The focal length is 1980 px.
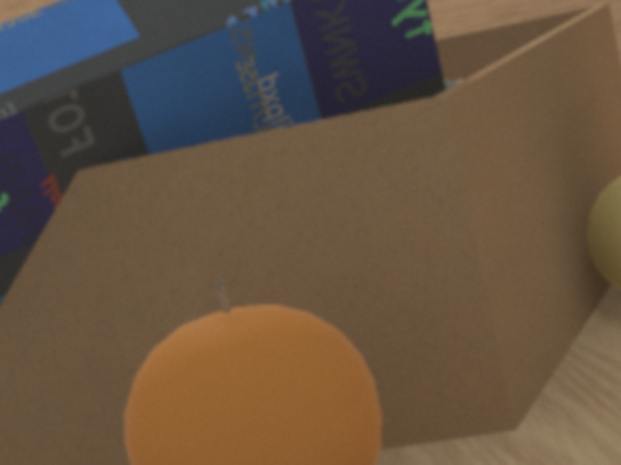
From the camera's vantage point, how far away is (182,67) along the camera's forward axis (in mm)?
716

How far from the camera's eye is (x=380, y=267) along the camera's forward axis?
698 mm

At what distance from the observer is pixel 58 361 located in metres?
0.74

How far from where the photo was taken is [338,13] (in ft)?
2.39

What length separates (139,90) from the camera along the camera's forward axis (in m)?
0.71

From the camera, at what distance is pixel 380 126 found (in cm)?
68.8

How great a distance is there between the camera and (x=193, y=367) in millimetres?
594

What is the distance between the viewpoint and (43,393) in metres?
0.74
